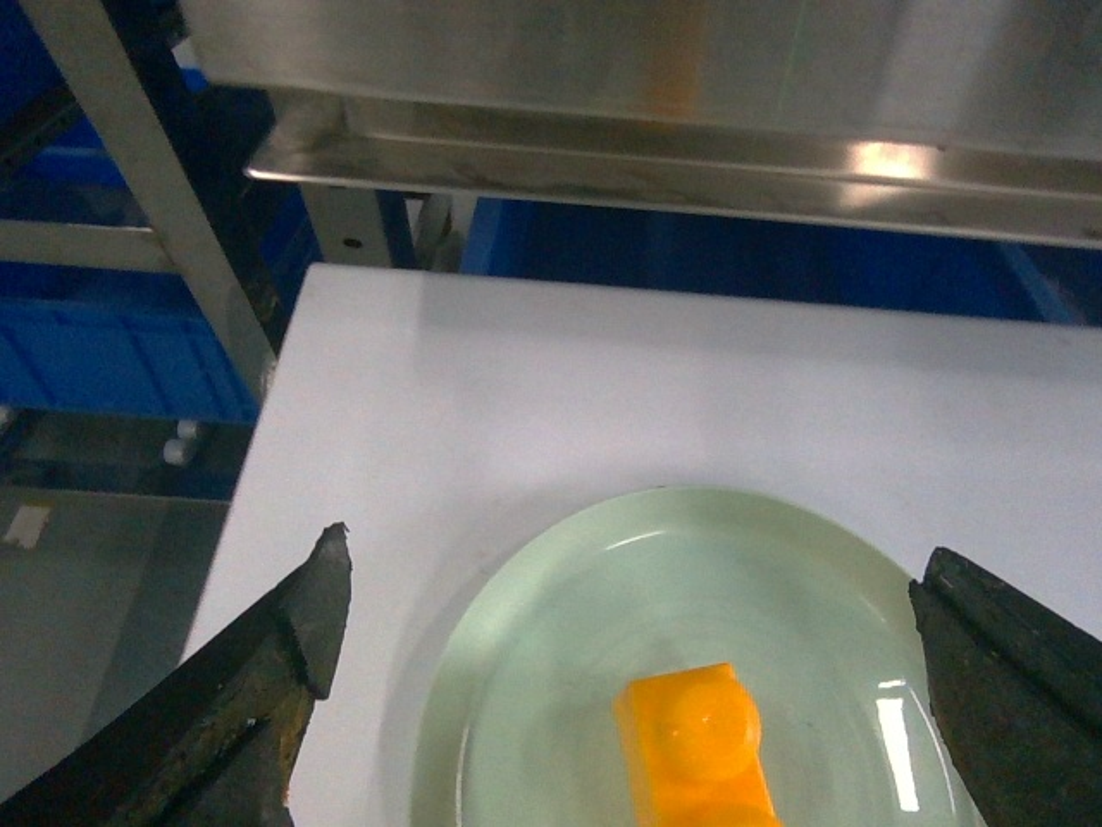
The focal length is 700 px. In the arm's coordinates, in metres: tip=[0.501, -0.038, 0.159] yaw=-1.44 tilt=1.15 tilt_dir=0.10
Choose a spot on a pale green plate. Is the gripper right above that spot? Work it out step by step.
Pale green plate: pixel (667, 578)
Spot straight below the gripper: (576, 763)
Error right in the picture ~ 0.033 m
Error up in the picture ~ 0.058 m
Picture right, in the arm's axes = (cos(yaw), sin(yaw)) = (cos(-1.44), sin(-1.44)) = (0.130, -0.991)
Picture up, in the arm's axes = (-sin(yaw), cos(yaw)) = (0.991, 0.130)
Move = error right * picture right + error up * picture up = 0.033 * (0.130, -0.991) + 0.058 * (0.991, 0.130) = (0.062, -0.025) m
Target = tip + move = (0.501, -0.038) + (0.062, -0.025) = (0.563, -0.063) m
Length of the move = sqrt(0.062**2 + (-0.025)**2) = 0.067 m
Lined up (within 0.02 m)? 0.067 >= 0.02, so no
